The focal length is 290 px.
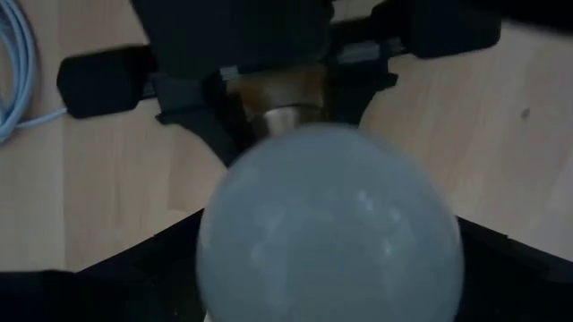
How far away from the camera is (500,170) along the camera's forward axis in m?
0.198

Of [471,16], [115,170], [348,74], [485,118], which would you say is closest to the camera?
[471,16]

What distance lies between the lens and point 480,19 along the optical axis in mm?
113

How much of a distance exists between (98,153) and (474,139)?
27.3cm

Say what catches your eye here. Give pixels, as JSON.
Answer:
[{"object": "lightbulb", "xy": [329, 224]}]

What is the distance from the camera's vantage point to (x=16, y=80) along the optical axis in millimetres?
210

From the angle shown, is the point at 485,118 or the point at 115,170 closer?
the point at 485,118

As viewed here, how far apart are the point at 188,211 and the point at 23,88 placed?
0.490 feet

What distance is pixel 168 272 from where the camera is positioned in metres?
0.066

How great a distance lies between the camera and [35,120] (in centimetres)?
21.9

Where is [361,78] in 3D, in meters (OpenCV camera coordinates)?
(0.034, -0.040, 0.137)

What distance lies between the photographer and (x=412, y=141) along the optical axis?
0.650ft

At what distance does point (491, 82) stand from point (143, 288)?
0.214 meters

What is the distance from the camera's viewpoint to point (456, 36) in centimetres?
11.7

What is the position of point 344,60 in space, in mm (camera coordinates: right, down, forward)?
(27, -49, 138)

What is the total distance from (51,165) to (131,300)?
23.6 cm

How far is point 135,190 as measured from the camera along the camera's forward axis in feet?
0.741

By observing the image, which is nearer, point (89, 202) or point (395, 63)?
point (395, 63)
